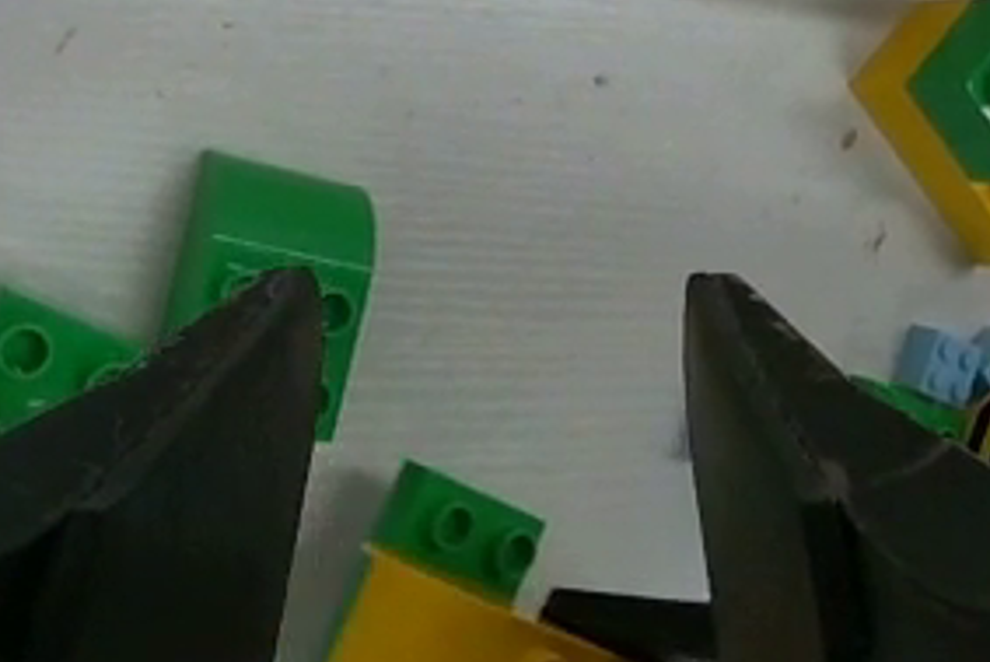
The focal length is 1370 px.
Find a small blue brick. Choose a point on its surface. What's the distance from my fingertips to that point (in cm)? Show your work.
Where the fingertips would meet: at (521, 298), depth ≈ 14.9 cm
Small blue brick: at (935, 359), depth ≈ 33.3 cm
Ahead = object depth − fingertip depth = 33.3 − 14.9 = 18.4 cm
Right of the fingertips ≈ 9.4 cm
Down from the fingertips ≈ 3.5 cm
Total distance = √(ahead² + right² + down²) = √(18.4² + 9.4² + 3.5²) = 21.0 cm
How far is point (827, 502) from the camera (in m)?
0.083
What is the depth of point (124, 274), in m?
0.249
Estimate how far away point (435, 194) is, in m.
0.278
